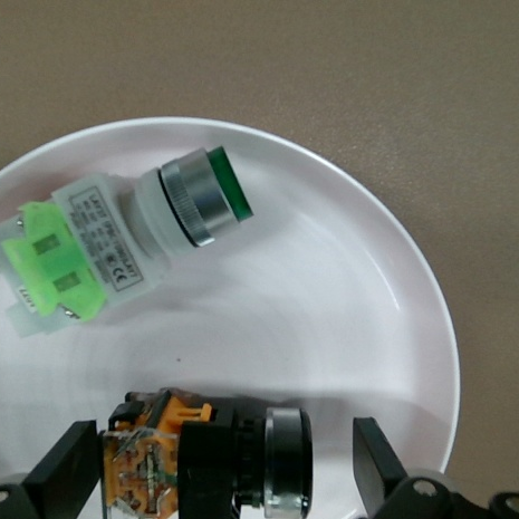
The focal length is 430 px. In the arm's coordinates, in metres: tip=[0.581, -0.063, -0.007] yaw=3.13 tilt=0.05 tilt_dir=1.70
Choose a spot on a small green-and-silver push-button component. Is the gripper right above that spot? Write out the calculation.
Small green-and-silver push-button component: at (112, 244)
Going straight down, the gripper lands at: (225, 426)
Offset right in the picture ≈ -0.028 m
Offset up in the picture ≈ 0.073 m
Picture right, in the arm's axes = (cos(yaw), sin(yaw)) = (cos(3.13), sin(3.13)) = (-1.000, 0.012)
Picture up, in the arm's axes = (-sin(yaw), cos(yaw)) = (-0.012, -1.000)
Move = offset right * picture right + offset up * picture up = -0.028 * (-1.000, 0.012) + 0.073 * (-0.012, -1.000) = (0.027, -0.073) m
Target = tip + move = (0.581, -0.063) + (0.027, -0.073) = (0.608, -0.136) m
Distance to move = sqrt(0.027^2 + (-0.073)^2) = 0.078 m
Lined up (within 0.02 m)? 0.078 >= 0.02, so no
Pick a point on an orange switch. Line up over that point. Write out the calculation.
Orange switch: at (207, 468)
Going straight down, the gripper lands at: (225, 426)
Offset right in the picture ≈ -0.004 m
Offset up in the picture ≈ 0.003 m
Picture right, in the arm's axes = (cos(yaw), sin(yaw)) = (cos(3.13), sin(3.13)) = (-1.000, 0.012)
Picture up, in the arm's axes = (-sin(yaw), cos(yaw)) = (-0.012, -1.000)
Move = offset right * picture right + offset up * picture up = -0.004 * (-1.000, 0.012) + 0.003 * (-0.012, -1.000) = (0.004, -0.003) m
Target = tip + move = (0.581, -0.063) + (0.004, -0.003) = (0.585, -0.066) m
Distance to move = sqrt(0.004^2 + (-0.003)^2) = 0.005 m
Lined up already (within 0.02 m)? 0.005 < 0.02, so yes
